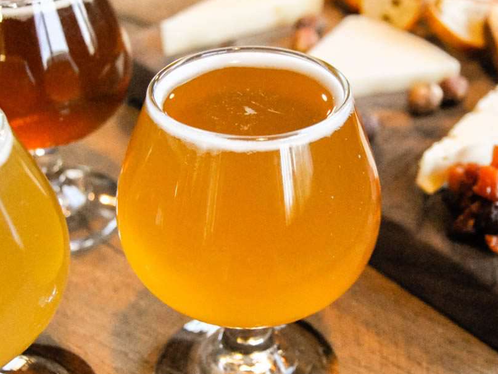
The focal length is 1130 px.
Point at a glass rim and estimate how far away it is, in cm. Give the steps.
Position in the image: (252, 140)
Opposite edges: (147, 97), (352, 101)
Span in the image = sqrt((352 - 147)^2 + (101 - 97)^2) = 205 px
Real span ≈ 5.5 cm
Distance = focal length * real span / span in the image = 1130 * 5.5 / 205 = 30.3 cm
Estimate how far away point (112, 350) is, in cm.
35.4
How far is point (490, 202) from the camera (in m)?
0.361
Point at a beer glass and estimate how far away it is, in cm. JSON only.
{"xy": [247, 237], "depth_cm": 29.6}
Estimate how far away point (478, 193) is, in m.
0.366
